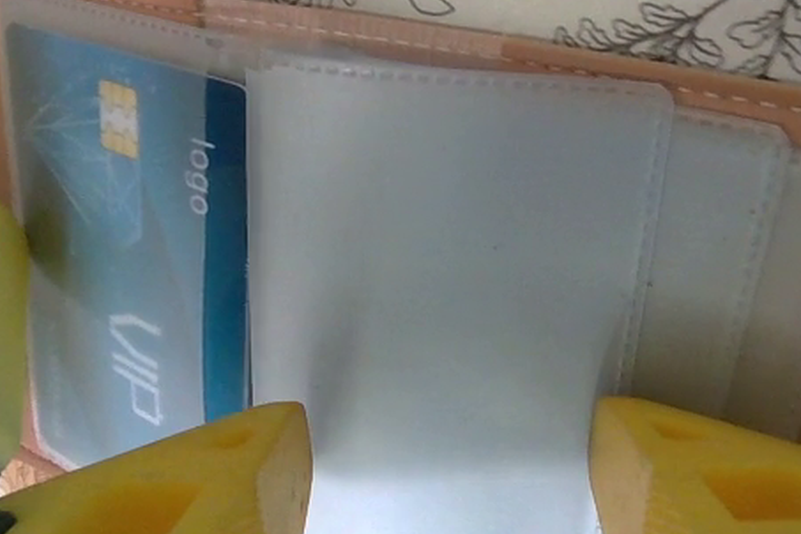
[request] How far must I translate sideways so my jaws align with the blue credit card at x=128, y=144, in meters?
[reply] left by 0.049 m
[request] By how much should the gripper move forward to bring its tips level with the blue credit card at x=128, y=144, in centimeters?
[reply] 2.8 cm
